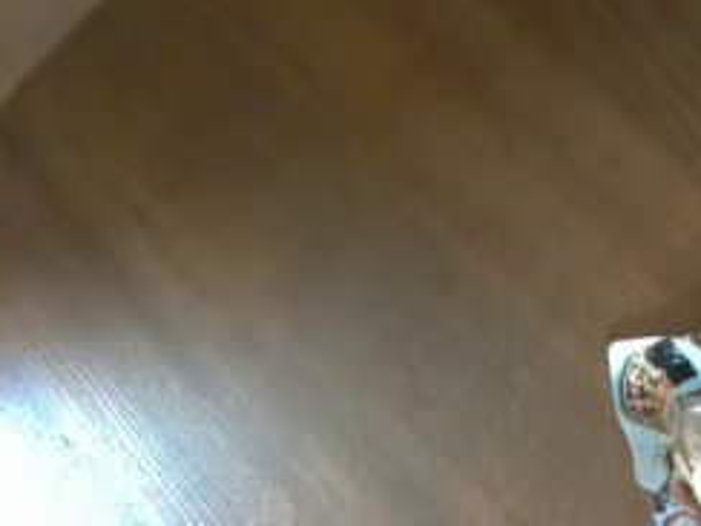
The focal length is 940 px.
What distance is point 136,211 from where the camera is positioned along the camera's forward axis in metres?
0.503

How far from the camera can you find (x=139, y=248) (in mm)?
498

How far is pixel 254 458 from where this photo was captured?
17.66 inches

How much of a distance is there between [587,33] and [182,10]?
0.700 ft

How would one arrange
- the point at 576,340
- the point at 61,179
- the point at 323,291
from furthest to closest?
the point at 61,179 → the point at 323,291 → the point at 576,340

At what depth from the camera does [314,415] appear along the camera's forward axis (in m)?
0.442

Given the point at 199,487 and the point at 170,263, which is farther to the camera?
the point at 170,263

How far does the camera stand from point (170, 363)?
47.6 centimetres

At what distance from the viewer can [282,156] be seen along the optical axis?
18.91 inches

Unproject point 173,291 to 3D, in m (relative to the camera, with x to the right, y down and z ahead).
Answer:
(-0.082, 0.015, 0.485)

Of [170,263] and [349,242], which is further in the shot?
[170,263]

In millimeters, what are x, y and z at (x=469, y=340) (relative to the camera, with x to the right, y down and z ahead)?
(54, 35, 422)

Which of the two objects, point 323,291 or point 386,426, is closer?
point 386,426

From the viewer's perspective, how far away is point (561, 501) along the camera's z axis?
0.390 meters

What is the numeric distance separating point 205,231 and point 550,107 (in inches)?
7.04

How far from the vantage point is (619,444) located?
386 mm

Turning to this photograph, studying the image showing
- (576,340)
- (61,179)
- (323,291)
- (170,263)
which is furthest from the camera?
(61,179)

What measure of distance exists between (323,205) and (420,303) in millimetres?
70

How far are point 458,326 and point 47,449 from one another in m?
0.210

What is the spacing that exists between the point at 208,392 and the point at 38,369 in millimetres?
92

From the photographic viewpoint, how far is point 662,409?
36.9 centimetres

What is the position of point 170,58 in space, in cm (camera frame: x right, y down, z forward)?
(-8.7, -10.4, 51.8)

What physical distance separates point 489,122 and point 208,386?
0.182 metres
